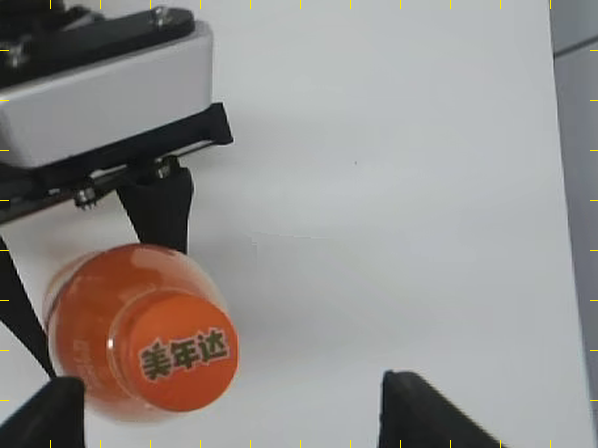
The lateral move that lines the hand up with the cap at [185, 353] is 1.2 centimetres left.
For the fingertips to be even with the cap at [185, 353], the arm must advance 4.0 centimetres.
